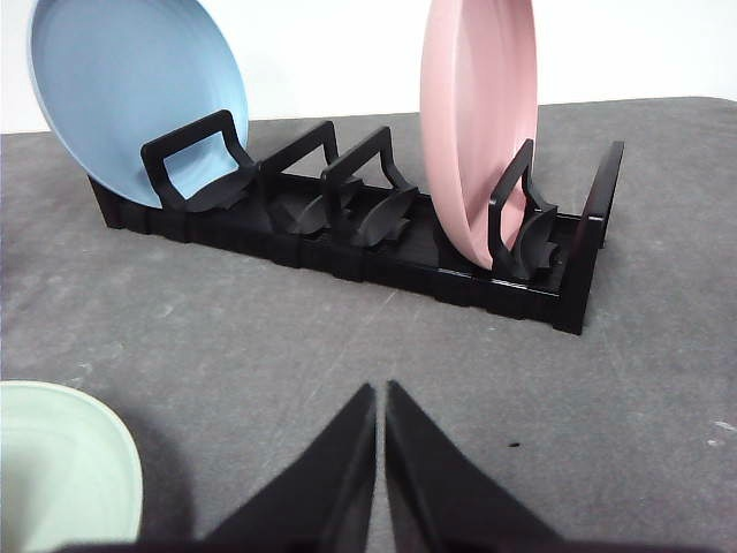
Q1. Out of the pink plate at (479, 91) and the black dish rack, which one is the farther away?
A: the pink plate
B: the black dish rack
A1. B

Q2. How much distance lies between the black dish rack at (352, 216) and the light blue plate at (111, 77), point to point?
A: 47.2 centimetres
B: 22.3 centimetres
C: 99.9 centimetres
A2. B

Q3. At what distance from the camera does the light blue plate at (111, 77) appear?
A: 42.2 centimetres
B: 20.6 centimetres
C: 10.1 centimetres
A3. A

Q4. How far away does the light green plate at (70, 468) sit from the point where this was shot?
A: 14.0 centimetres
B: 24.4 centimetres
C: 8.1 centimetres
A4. B

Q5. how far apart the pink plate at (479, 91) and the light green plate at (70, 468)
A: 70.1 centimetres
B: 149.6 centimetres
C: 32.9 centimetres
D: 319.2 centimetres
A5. C

